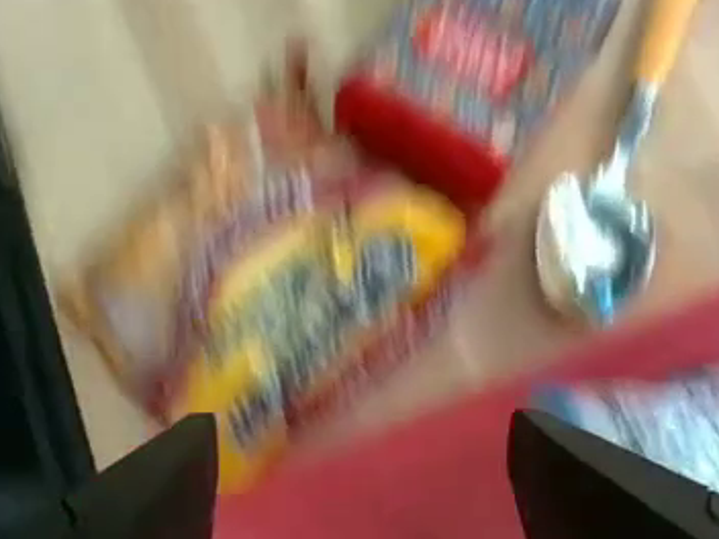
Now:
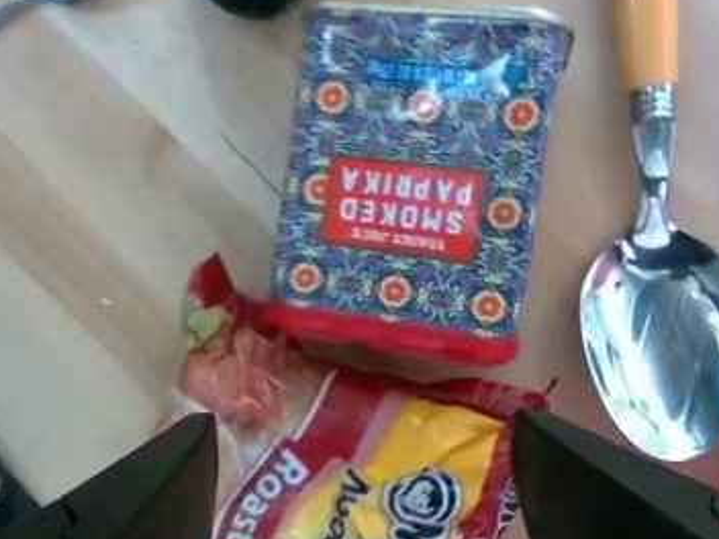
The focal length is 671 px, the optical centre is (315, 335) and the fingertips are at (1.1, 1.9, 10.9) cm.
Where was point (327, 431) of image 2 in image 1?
[340, 178]
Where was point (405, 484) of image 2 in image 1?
[380, 237]
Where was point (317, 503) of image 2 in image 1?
[310, 226]
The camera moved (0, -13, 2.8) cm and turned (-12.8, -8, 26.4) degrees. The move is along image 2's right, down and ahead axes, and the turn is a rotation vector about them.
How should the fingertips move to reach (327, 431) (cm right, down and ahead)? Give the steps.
Match in image 1: (340, 178)
Lens distortion: small
Without the rotation = (340, 178) rotated by (12.8, 8, -26.4) degrees = (322, -5)
Parallax in y = -5 - 431 = -436 px
Pixels from centre = -5 - 335 = -340 px
Depth = (focal length · move down - pixels from centre · move ahead) / parallax = (671 · (-13) - (-340) · 2.8) / (-436) = (-8723 - (-952)) / (-436) = -7771 / (-436) = 17.8 cm
Right of the camera = (x - centre x) · depth / focal length = (327 - 315) · 17.8 / 671 = 0.3 cm
Down from the camera = (y - centre y) · depth / focal length = (431 - 335) · 17.8 / 671 = 2.5 cm
Offset = (right, down, depth) - fingertips = (0.3, 2.5, 17.8) - (1.1, 1.9, 10.9) = (-0.8, 0.6, 6.9) cm
Would closing now pinch that exact spot? no
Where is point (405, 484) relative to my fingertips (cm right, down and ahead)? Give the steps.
Match in image 1: (380, 237)
Lens distortion: small
Without the rotation = (380, 237) rotated by (12.8, 8, -26.4) degrees = (390, 34)
Parallax in y = 34 - 484 = -450 px
Pixels from centre = 34 - 335 = -301 px
Depth = (focal length · move down - pixels from centre · move ahead) / parallax = (671 · (-13) - (-301) · 2.8) / (-450) = (-8723 - (-842.8)) / (-450) = -7880.2 / (-450) = 17.5 cm
Right of the camera = (x - centre x) · depth / focal length = (405 - 315) · 17.5 / 671 = 2.3 cm
Down from the camera = (y - centre y) · depth / focal length = (484 - 335) · 17.5 / 671 = 3.9 cm
Offset = (right, down, depth) - fingertips = (2.3, 3.9, 17.5) - (1.1, 1.9, 10.9) = (1.2, 2.0, 6.6) cm
Would closing now pinch that exact spot? no
